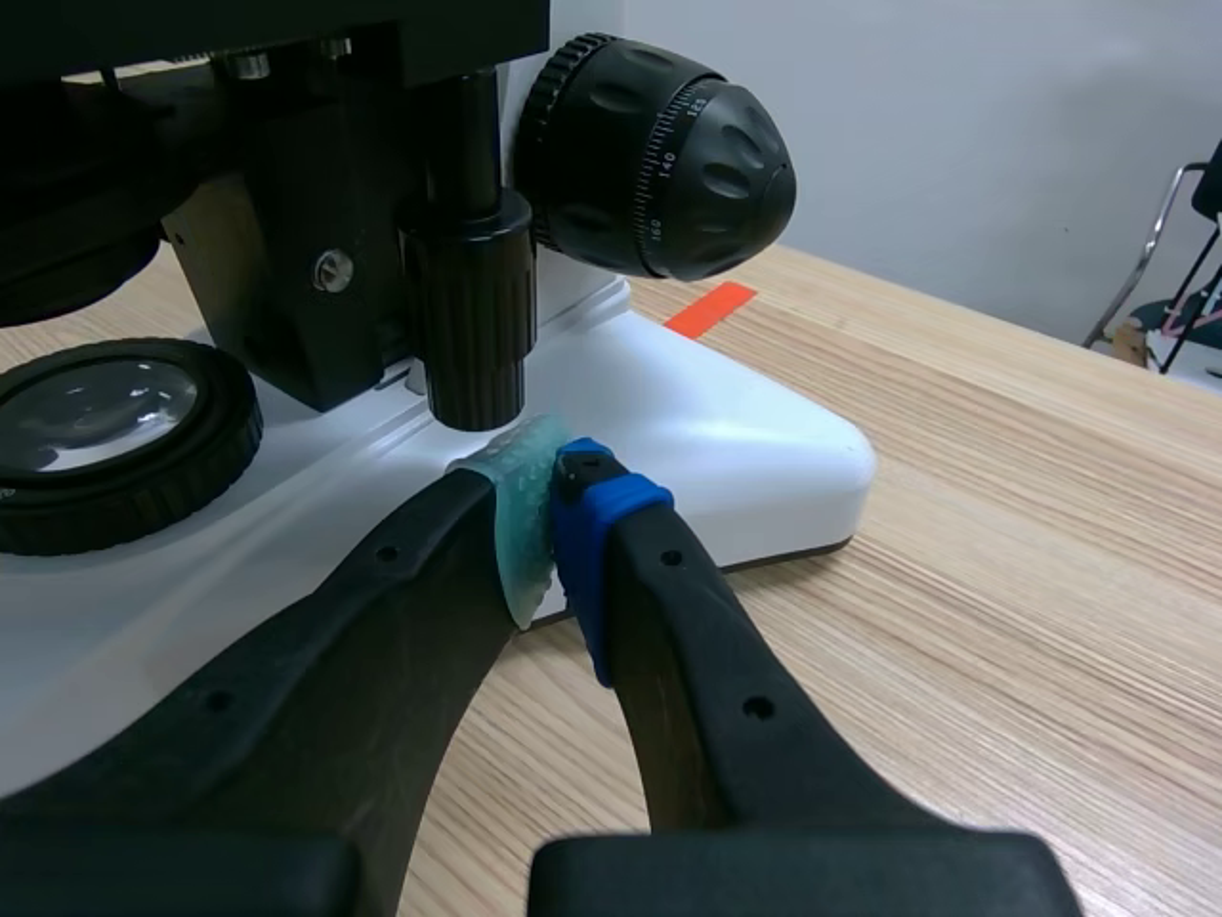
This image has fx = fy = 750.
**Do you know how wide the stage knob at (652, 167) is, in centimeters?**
Maybe 6.7 centimetres.

